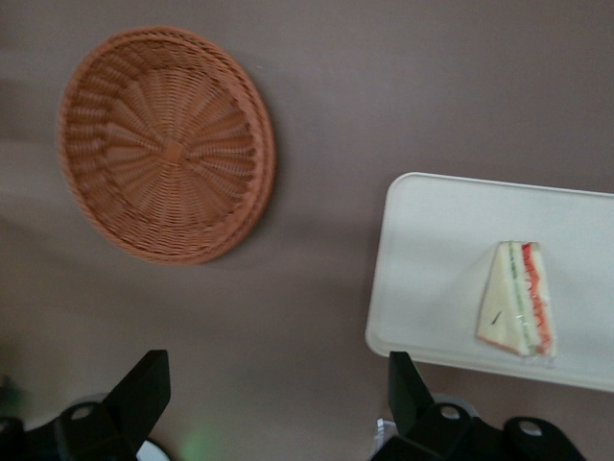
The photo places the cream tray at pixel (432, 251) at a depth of 20 in.
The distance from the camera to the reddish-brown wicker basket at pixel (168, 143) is 20 in.
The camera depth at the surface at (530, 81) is 17 in.
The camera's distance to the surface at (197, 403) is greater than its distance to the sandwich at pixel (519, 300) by 7 in.
